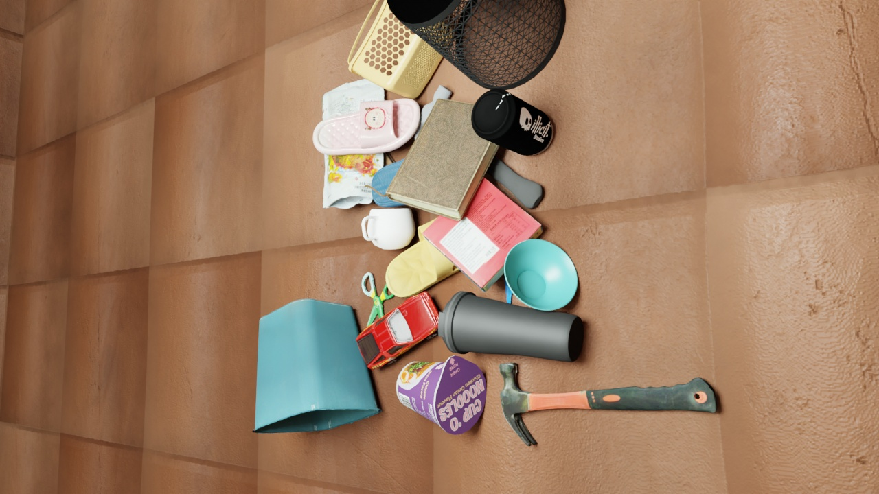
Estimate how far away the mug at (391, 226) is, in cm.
117.5
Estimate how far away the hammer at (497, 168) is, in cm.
112.6
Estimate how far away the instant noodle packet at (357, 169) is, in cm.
126.7
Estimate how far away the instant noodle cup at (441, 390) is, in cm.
108.5
